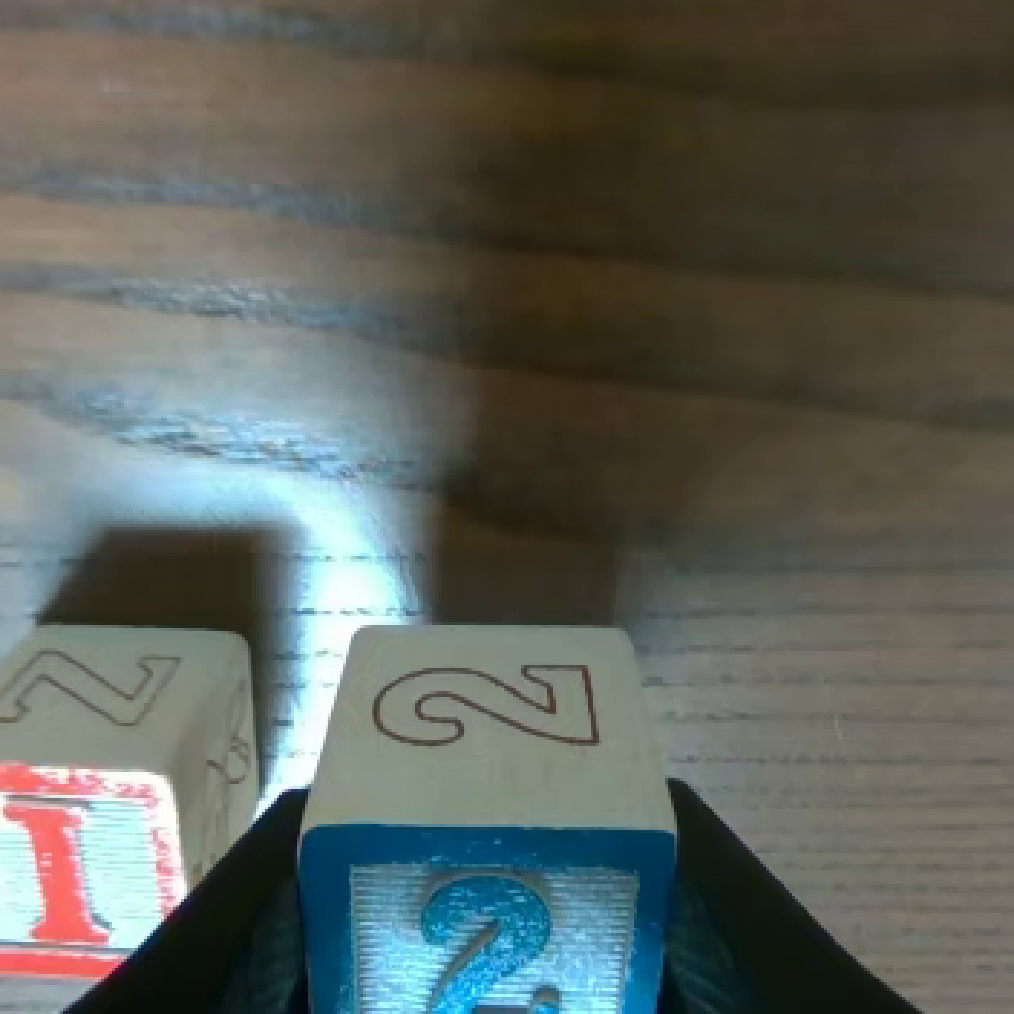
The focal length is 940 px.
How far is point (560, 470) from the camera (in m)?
0.114
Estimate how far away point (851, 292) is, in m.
0.105
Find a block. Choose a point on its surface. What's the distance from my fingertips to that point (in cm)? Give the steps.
Where the fingertips would meet: at (467, 858), depth ≈ 9.5 cm
Block: at (488, 833), depth ≈ 7.2 cm
Ahead = object depth − fingertip depth = 7.2 − 9.5 = -2.3 cm
Right of the fingertips ≈ 0.2 cm
Down from the fingertips ≈ -1.0 cm
Total distance = √(ahead² + right² + down²) = √((-2.3)² + 0.2² + (-1.0)²) = 2.5 cm
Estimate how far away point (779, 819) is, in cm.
13.2
